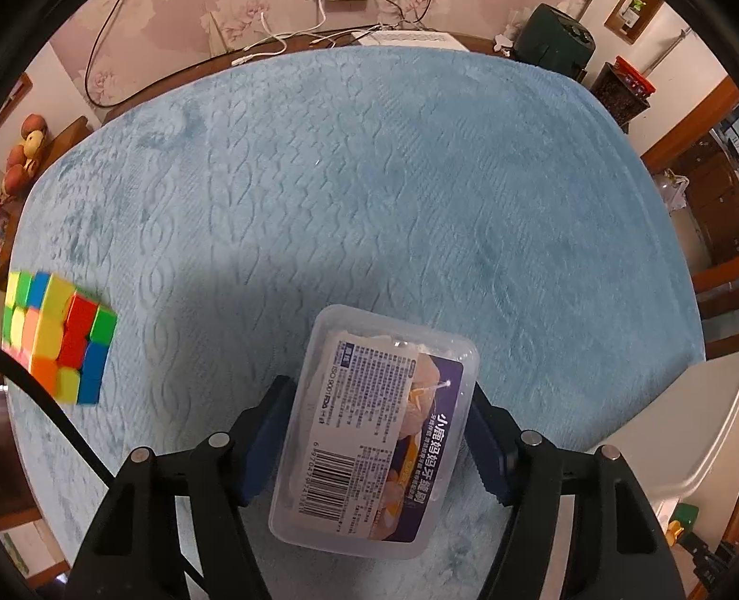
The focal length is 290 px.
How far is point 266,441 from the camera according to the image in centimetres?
7.8

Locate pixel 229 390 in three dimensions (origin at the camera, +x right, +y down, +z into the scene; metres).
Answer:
(-0.061, 0.039, 0.112)

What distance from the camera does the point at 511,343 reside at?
128 millimetres

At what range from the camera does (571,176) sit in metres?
0.160

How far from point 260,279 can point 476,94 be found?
7.86 inches

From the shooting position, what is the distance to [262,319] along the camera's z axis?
0.395 feet

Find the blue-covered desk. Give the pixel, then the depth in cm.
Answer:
[371,179], 14.1 cm

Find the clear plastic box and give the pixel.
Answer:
(374,430)

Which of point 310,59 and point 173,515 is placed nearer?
point 173,515

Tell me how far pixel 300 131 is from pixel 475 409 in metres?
0.165

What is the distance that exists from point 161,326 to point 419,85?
21.9cm

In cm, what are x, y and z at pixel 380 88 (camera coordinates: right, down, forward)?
(0.7, -14.3, 16.0)

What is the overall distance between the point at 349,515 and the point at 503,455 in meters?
0.053

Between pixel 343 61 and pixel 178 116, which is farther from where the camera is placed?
pixel 343 61

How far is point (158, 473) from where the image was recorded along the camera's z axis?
0.190 ft

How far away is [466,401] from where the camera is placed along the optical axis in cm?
9.3

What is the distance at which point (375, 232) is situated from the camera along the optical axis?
0.134 metres

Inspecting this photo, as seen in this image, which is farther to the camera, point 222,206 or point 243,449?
point 222,206

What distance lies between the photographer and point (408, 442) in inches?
3.41
